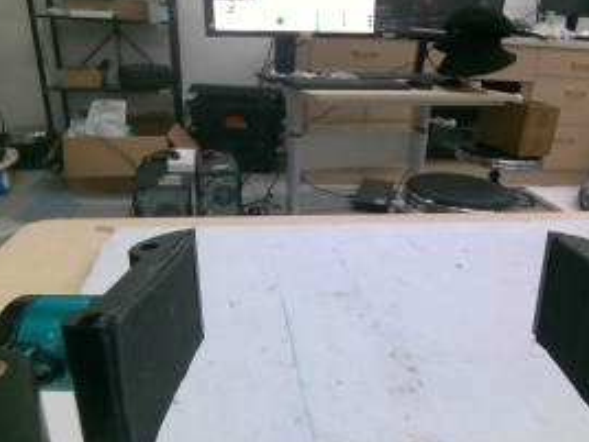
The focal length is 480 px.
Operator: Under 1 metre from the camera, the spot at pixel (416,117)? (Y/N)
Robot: N
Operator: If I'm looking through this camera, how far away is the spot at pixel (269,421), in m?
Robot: Relative to the camera, the spot at pixel (269,421) sits at a depth of 0.212 metres.
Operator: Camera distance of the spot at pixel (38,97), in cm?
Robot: The spot at pixel (38,97) lies at roughly 289.4 centimetres from the camera.
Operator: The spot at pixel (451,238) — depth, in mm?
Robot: The camera sees the spot at pixel (451,238) at a depth of 427 millimetres.
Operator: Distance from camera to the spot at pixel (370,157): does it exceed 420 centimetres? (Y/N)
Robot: N
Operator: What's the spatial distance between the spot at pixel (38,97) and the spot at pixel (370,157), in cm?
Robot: Straight-line distance, the spot at pixel (38,97) to the spot at pixel (370,157): 201.2 centimetres.
